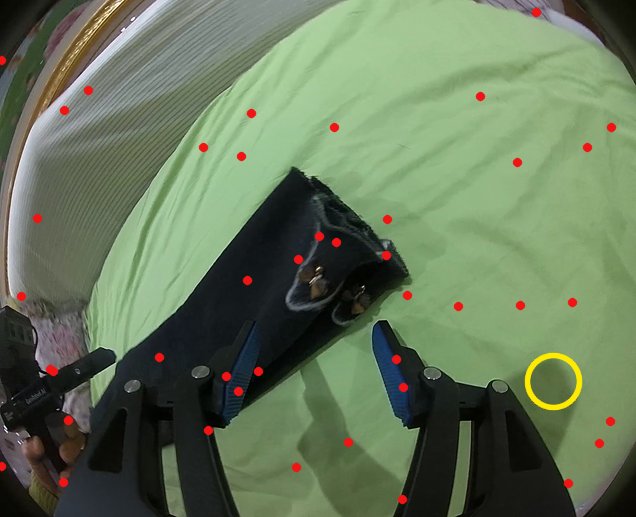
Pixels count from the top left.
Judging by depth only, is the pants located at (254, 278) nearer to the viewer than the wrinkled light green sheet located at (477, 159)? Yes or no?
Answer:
No.
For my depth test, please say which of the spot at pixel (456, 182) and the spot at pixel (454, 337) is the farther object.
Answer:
The spot at pixel (456, 182).
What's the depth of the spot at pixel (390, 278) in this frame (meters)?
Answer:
Approximately 0.12 metres.
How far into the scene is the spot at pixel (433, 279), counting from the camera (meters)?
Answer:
Approximately 0.11 metres.
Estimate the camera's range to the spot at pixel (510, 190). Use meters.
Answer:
Approximately 0.10 metres.
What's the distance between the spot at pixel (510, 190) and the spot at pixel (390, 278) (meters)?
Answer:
Approximately 0.09 metres.
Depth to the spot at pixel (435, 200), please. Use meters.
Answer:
Approximately 0.13 metres.
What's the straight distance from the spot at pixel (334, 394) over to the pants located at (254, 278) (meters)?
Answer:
Approximately 0.09 metres.
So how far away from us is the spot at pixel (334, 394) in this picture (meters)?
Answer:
Approximately 0.12 metres.
